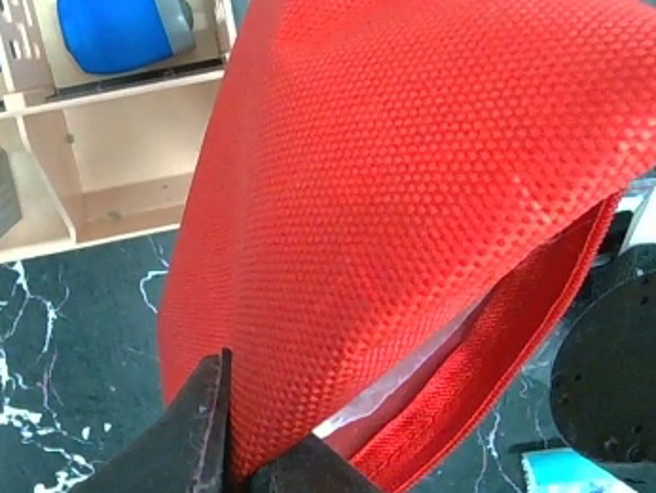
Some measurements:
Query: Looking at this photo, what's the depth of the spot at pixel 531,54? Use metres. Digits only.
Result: 0.085
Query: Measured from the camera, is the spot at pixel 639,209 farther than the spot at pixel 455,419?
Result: Yes
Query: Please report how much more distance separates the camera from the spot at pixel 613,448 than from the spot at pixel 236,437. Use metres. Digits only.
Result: 0.089
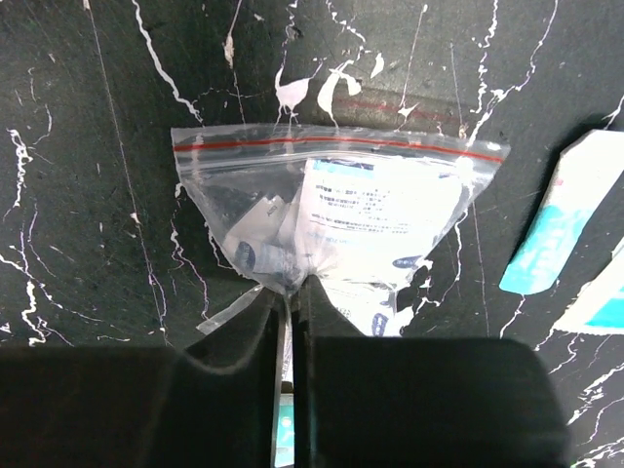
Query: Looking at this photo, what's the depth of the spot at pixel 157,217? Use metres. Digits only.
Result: 0.128
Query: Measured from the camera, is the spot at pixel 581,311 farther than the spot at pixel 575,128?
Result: Yes
